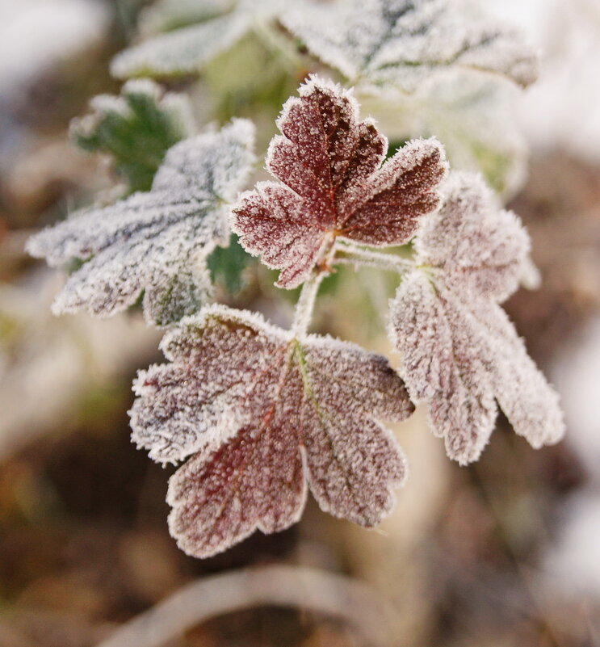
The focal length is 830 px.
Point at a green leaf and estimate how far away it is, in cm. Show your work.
Position in the image: (135, 129)
Opposite edges: (78, 145), (190, 111)
Size in pixels = √((190 - 78)² + (145 - 111)²) = 117 px
Real size ≈ 1.8 cm
Distance from the camera = focal length · real size / size in pixels = 830 · 1.8 / 117 = 12.8 cm
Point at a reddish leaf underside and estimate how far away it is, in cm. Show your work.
Position in the image: (266, 427)
Opposite edges: (131, 415), (395, 442)
Size in pixels = √((395 - 131)² + (442 - 415)²) = 265 px
Real size ≈ 3.1 cm
Distance from the camera = focal length · real size / size in pixels = 830 · 3.1 / 265 = 9.7 cm
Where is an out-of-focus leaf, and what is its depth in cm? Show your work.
Position in the image: (155, 233)
Opposite edges: (55, 312), (252, 142)
Size in pixels = √((252 - 55)² + (312 - 142)²) = 260 px
Real size ≈ 3.1 cm
Distance from the camera = focal length · real size / size in pixels = 830 · 3.1 / 260 = 9.9 cm
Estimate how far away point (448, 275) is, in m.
0.099
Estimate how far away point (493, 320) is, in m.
0.101
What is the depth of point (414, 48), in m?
0.104
